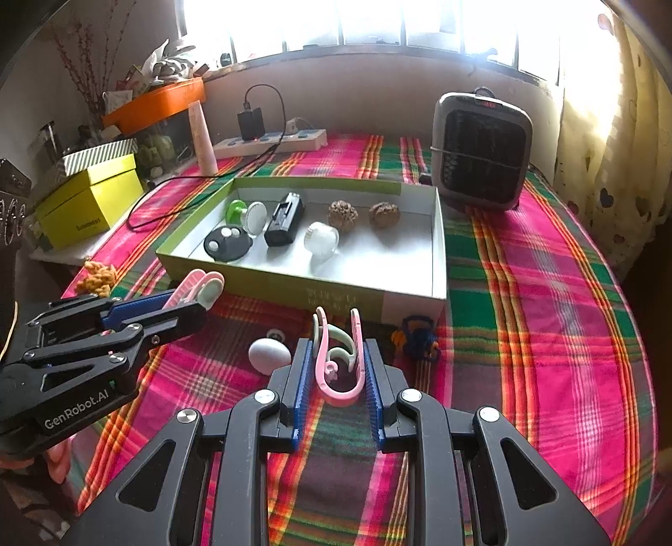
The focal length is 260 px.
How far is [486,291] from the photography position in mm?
184

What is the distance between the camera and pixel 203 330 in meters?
0.18

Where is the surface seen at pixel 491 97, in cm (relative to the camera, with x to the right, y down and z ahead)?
(19.2, -22.5, 21.0)

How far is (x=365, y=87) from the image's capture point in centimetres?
45.3

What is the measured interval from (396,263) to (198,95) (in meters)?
0.63

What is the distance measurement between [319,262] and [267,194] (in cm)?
13.1

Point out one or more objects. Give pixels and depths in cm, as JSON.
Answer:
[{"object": "green box", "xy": [302, 290], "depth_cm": 16.6}]

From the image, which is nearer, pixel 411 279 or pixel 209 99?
pixel 411 279

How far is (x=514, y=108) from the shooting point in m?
0.18

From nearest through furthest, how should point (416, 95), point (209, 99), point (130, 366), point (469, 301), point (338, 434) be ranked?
point (130, 366) < point (338, 434) < point (469, 301) < point (416, 95) < point (209, 99)

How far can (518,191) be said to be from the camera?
0.739ft

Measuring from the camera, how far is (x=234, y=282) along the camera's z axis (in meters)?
0.18

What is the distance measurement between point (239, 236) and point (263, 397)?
18.5 centimetres

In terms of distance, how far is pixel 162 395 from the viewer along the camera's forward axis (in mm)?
141

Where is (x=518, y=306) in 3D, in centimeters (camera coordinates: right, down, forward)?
(14.8, 2.0, 16.9)

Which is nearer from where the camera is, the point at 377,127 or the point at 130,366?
the point at 130,366

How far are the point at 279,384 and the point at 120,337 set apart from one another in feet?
0.24

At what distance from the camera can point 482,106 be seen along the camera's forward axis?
0.616ft
